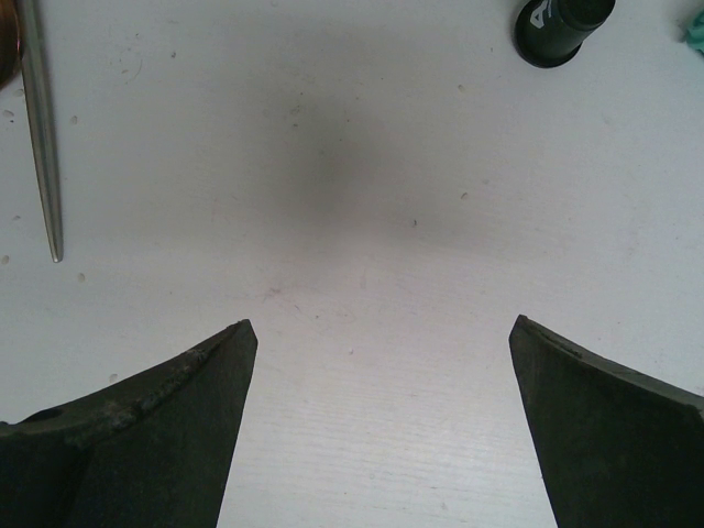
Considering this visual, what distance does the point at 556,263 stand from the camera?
0.243 m

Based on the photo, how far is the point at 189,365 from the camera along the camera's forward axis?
3.93 inches

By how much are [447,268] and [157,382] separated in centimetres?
17.7

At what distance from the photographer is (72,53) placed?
0.699ft

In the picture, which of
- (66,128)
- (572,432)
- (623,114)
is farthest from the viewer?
(623,114)

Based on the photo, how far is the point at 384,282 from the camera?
0.236 meters

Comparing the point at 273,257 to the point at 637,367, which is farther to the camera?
the point at 637,367

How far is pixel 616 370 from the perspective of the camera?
94 mm

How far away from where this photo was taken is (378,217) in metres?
0.233

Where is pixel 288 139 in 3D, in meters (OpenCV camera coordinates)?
(-0.034, -0.066, 0.225)

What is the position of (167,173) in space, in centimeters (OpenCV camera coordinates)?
(-9.6, -4.8, 22.1)

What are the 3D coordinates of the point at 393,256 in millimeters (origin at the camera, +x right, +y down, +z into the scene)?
(22, -5, 235)

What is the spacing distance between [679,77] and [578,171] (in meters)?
0.079

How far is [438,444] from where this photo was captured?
24.6 cm

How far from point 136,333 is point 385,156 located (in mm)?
162

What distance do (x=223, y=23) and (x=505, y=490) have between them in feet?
0.988

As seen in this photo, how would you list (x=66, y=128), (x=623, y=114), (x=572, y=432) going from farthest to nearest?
(x=623, y=114), (x=66, y=128), (x=572, y=432)

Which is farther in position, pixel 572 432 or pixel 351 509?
pixel 351 509

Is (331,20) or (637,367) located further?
(637,367)

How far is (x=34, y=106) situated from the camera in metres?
0.211

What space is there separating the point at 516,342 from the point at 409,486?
0.153 m

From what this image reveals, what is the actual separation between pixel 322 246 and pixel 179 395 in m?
0.149

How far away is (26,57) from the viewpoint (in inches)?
8.16
